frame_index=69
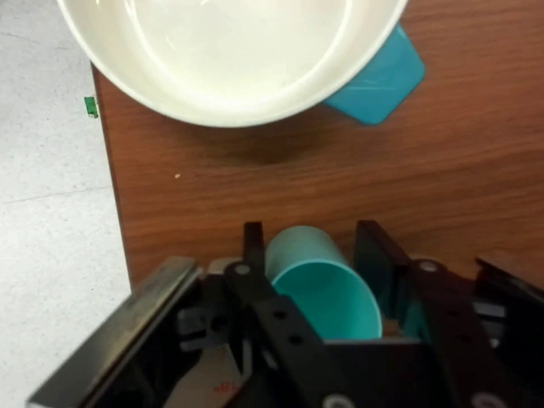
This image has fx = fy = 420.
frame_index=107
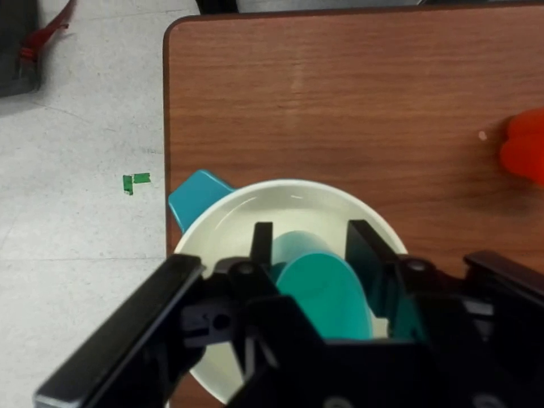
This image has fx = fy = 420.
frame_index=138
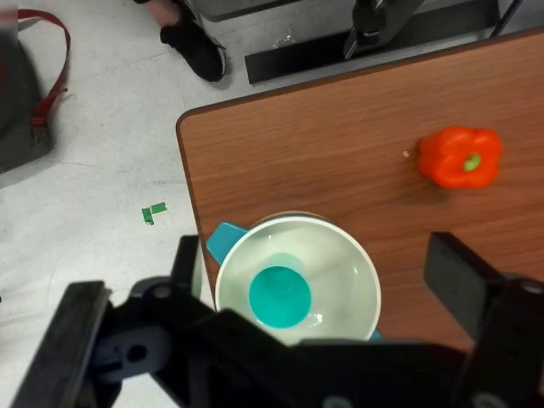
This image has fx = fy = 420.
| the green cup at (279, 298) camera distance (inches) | 14.5 |
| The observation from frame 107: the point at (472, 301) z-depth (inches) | 4.5 |
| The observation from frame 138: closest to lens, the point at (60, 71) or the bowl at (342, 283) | bowl at (342, 283) |
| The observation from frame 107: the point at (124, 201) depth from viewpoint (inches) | 41.2 |
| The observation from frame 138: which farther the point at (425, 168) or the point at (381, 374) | point at (425, 168) |
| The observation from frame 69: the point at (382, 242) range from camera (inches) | 5.7 |
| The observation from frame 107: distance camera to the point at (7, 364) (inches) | 43.2 |
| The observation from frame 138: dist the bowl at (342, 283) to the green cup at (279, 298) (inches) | 2.3 |
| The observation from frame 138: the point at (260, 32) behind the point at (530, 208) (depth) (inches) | 27.9 |
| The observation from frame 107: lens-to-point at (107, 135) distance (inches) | 40.6 |
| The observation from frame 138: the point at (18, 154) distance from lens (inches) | 39.3 |
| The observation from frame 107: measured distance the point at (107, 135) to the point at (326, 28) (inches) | 35.5 |
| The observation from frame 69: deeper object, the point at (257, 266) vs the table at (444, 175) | table at (444, 175) |
